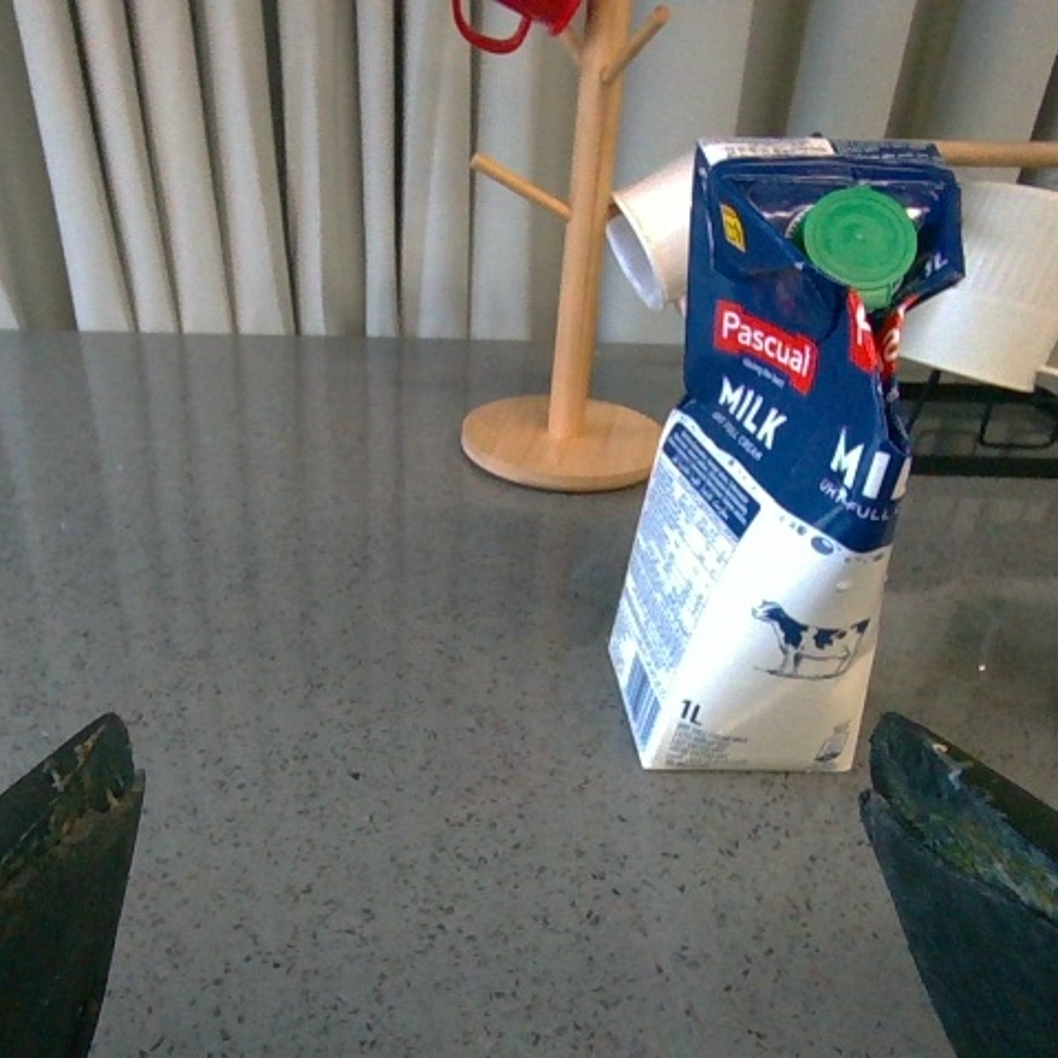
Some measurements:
Is the sign of range_to(the wooden mug tree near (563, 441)) minus range_to(the green cap near (856, 232)) positive or negative?
[A] positive [B] negative
[A] positive
With the gripper at the image centre, which of its sides is less likely to bump the green cap near (856, 232), right or left?
[A] right [B] left
[B] left
In a depth map from this camera where larger values mean farther, would the green cap near (856, 232) have a larger value than the wooden mug tree?
[A] no [B] yes
[A] no
Using top-left origin pixel coordinates, which of the wooden mug tree or the green cap near (856, 232) has the minimum vertical coordinate?
[A] the wooden mug tree [B] the green cap
[B] the green cap
If the wooden mug tree were shoved straight away from the green cap near (856, 232), which way would it slide in the camera's view, left or right?
[A] right [B] left
[B] left
